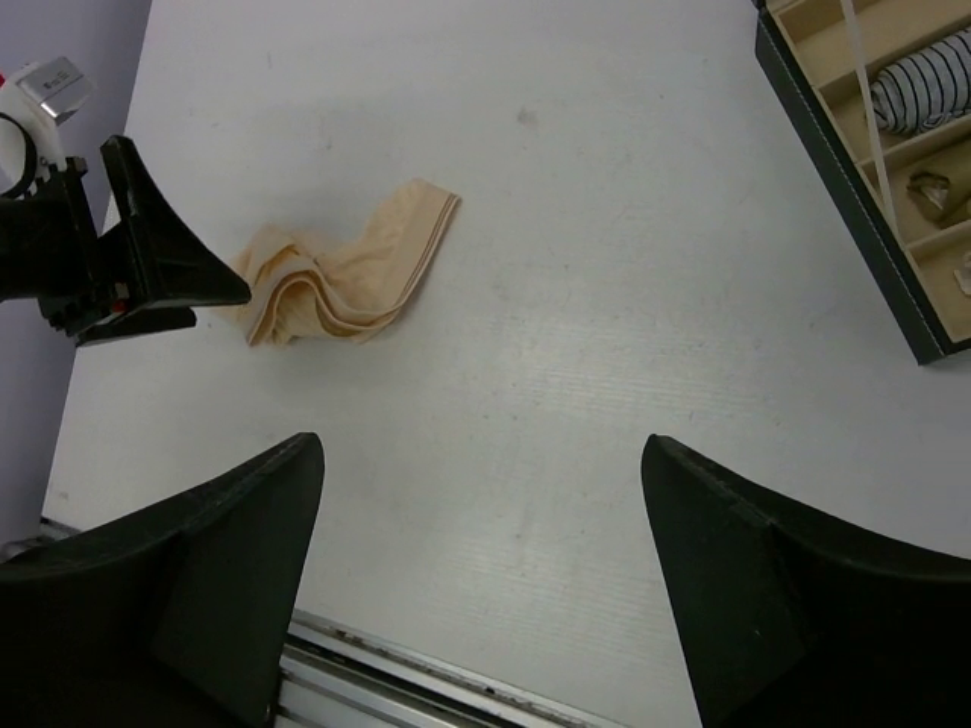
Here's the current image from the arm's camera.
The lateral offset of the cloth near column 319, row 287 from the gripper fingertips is 5.0 inches left.
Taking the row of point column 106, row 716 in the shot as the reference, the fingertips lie above it.
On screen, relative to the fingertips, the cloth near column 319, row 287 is higher.
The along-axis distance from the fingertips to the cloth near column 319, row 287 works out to 10.8 inches.
